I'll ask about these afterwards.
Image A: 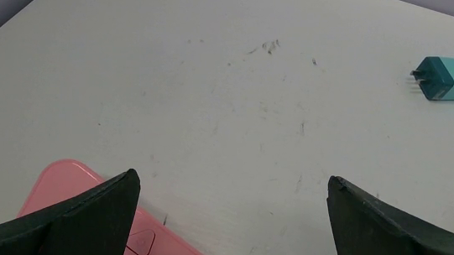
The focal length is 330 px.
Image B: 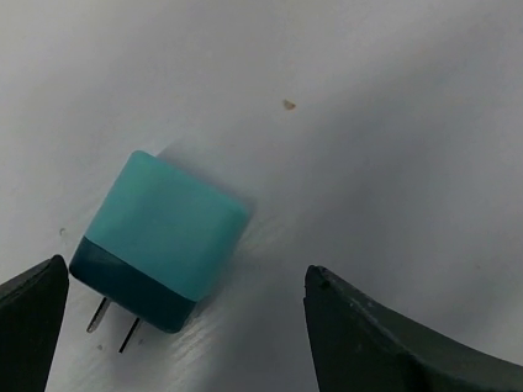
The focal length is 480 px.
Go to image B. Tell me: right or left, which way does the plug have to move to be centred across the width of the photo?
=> right
